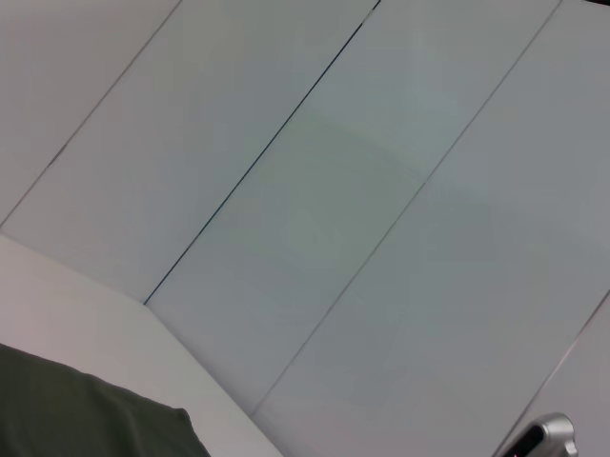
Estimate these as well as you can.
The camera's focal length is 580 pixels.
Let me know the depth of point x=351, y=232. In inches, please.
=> 45.4 in
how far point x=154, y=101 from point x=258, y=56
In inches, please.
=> 9.8 in
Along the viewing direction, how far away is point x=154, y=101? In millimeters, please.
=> 1128 mm
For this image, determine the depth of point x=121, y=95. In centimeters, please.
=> 108.6 cm
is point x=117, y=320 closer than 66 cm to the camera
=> No
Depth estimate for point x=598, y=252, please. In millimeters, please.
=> 937 mm
